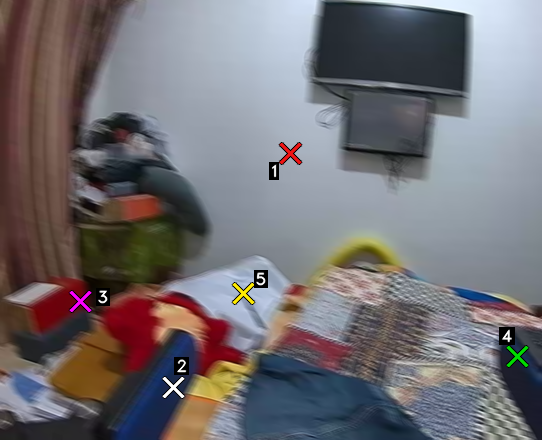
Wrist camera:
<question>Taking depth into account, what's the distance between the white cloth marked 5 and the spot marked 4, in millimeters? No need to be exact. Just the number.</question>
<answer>1052</answer>
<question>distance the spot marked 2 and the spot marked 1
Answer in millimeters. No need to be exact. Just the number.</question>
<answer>1715</answer>
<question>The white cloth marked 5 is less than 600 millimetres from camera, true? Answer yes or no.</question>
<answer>No</answer>
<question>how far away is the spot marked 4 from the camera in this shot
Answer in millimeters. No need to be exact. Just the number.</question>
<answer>83</answer>
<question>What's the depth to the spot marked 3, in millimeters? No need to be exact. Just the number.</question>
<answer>1074</answer>
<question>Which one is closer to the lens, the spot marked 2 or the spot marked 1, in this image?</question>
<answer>spot marked 2</answer>
